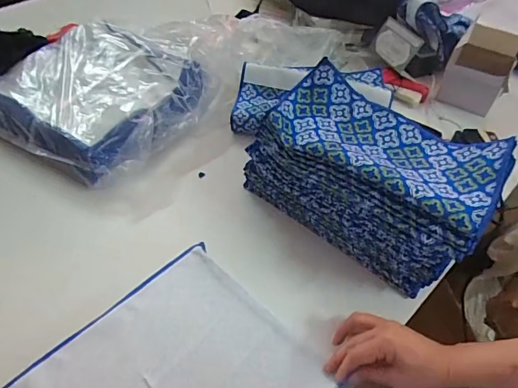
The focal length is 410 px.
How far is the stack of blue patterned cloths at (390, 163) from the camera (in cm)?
56.9
